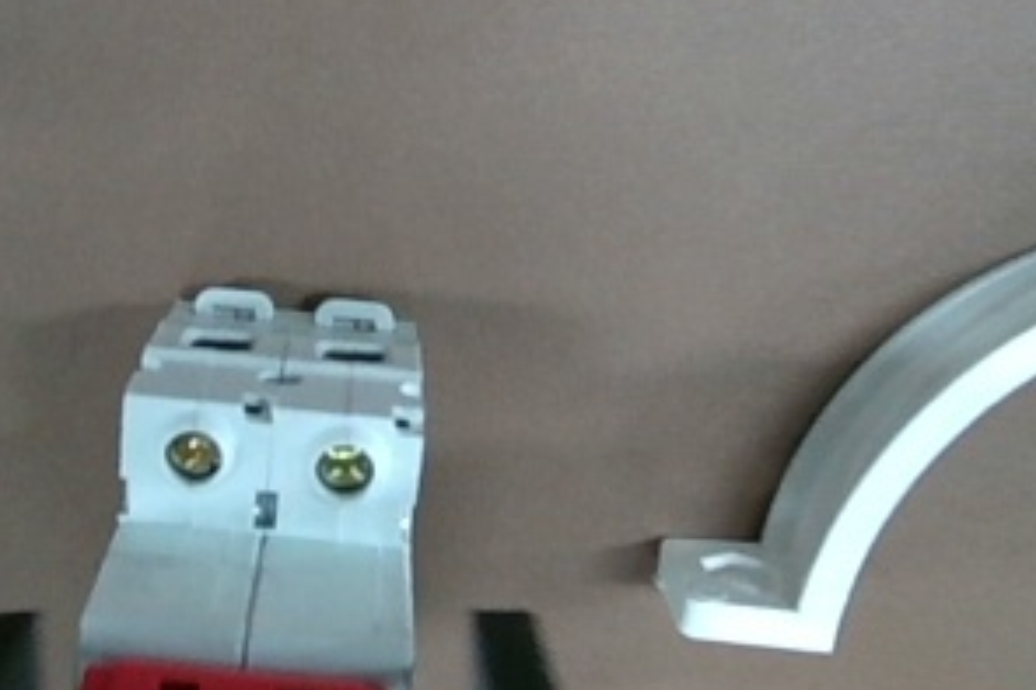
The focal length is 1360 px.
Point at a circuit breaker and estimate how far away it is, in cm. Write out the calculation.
Pixel: (250, 642)
Edge pixels: (82, 627), (410, 651)
Size in pixels = √((410 - 82)² + (651 - 627)²) = 329 px
True size ≈ 3.5 cm
Depth = focal length · true size / size in pixels = 1360 · 3.5 / 329 = 14.5 cm
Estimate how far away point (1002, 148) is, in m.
0.190
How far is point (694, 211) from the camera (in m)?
0.193
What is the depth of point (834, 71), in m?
0.188
